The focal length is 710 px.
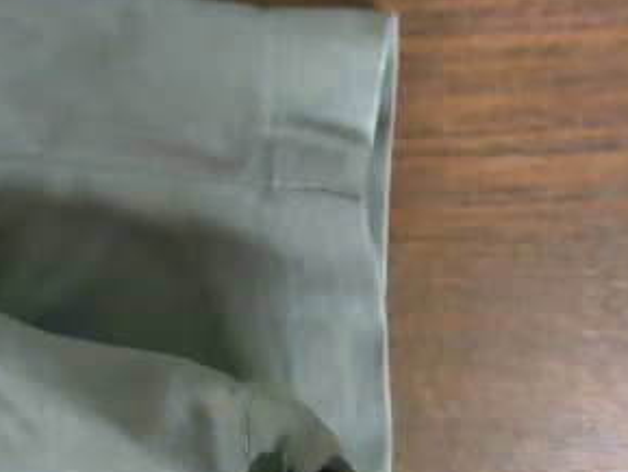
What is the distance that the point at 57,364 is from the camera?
0.444 feet

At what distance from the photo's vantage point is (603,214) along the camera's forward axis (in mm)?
127

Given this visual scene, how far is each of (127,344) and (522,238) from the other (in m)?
0.08

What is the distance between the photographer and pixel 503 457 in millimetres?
132

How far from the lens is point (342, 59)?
0.412ft

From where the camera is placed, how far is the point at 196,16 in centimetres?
12.9

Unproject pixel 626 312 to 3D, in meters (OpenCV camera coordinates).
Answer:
(0.056, 0.014, 0.127)

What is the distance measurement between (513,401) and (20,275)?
0.322 feet

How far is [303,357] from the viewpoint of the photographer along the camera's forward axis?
13.2cm

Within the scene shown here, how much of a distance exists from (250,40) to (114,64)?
0.087ft

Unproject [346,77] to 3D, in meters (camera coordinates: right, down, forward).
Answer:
(0.006, -0.028, 0.126)

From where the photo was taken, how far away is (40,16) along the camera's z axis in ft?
0.44

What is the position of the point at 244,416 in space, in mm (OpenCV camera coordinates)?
(-13, 34, 132)

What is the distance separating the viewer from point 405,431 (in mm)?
134

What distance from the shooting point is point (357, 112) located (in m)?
0.13

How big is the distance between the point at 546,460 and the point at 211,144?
0.279 feet

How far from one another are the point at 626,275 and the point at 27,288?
0.11m

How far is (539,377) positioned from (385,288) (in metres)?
0.03
